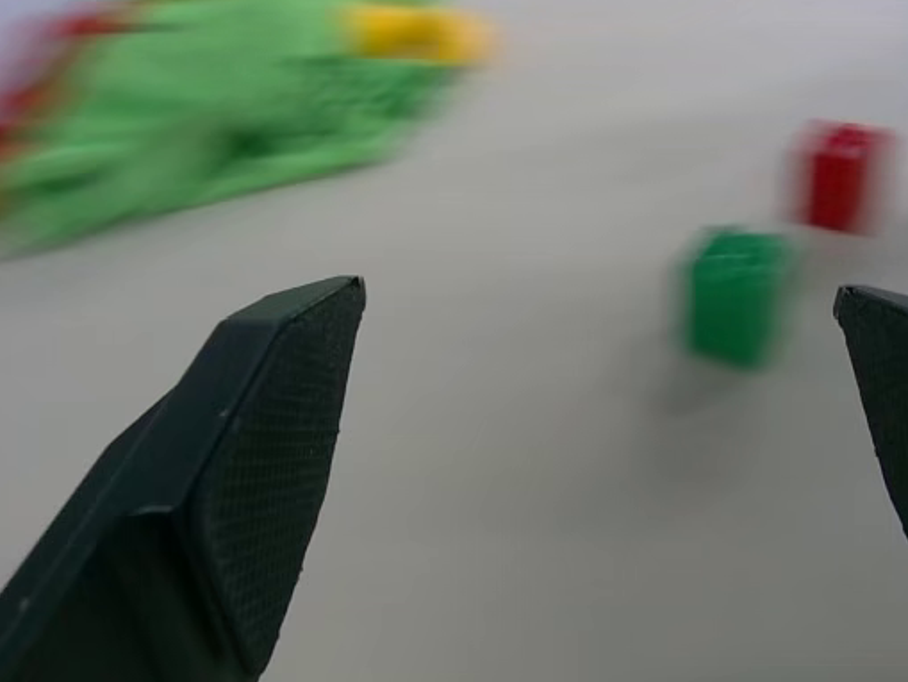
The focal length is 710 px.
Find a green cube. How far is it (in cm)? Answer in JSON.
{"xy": [737, 272], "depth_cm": 23.7}
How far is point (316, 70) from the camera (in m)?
0.45
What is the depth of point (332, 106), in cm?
45.2
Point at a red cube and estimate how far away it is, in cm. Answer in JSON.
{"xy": [844, 152], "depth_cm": 30.4}
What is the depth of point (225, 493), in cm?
6.1
